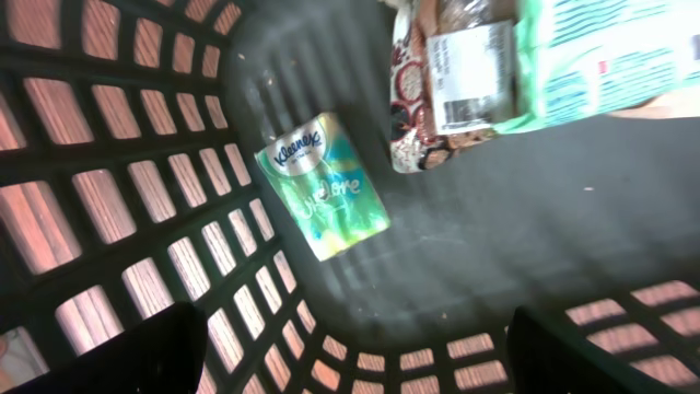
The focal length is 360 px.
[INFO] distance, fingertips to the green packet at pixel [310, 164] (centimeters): 11.9
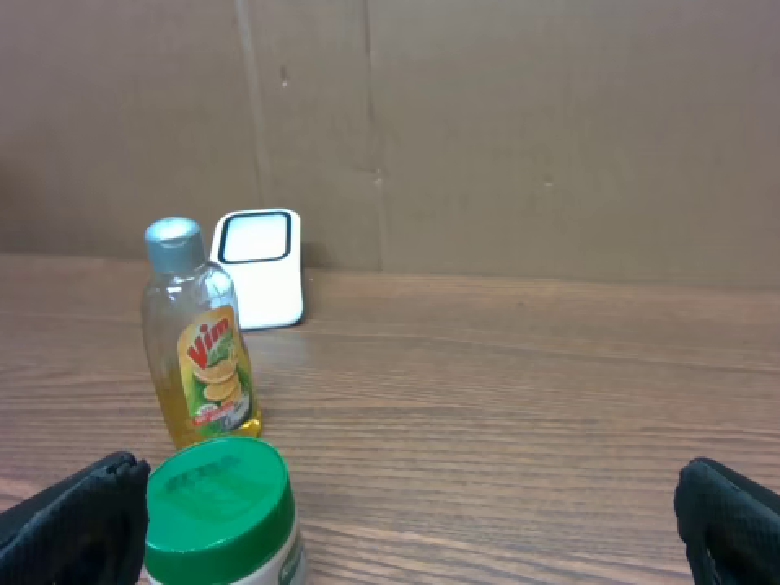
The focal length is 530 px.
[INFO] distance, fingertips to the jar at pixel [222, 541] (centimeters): 15.3
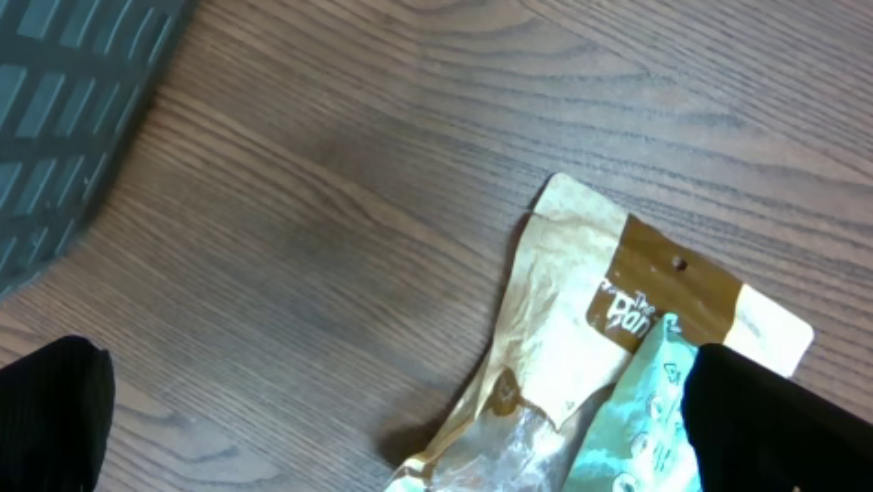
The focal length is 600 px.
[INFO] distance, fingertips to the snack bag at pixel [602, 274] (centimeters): 22.2
